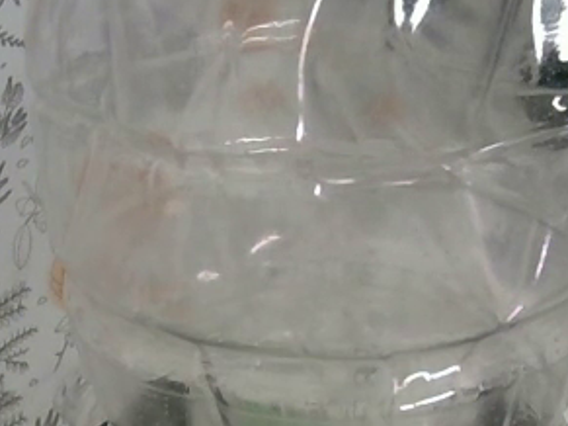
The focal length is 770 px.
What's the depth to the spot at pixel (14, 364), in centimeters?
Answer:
Around 35.3 cm
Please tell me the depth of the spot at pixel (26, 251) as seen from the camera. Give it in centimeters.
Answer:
Around 36.3 cm
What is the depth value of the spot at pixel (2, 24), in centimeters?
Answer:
Around 38.7 cm
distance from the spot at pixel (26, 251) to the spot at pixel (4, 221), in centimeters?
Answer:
Around 1.8 cm
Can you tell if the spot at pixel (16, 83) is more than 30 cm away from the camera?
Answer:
Yes
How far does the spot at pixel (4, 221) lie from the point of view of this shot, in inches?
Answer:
Around 14.4 in
